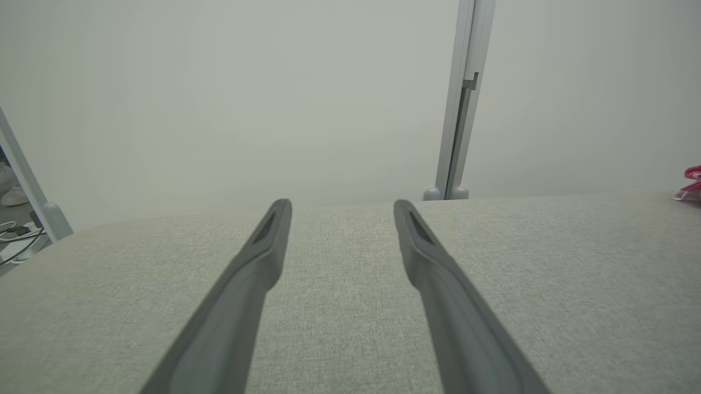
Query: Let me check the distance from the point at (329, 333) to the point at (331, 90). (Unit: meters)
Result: 0.487
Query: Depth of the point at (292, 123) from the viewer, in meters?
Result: 0.591
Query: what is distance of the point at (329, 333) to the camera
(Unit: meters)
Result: 0.183
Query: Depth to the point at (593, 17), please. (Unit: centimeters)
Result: 50.4
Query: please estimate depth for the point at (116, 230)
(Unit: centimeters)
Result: 34.1
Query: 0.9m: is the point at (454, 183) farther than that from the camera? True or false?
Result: False
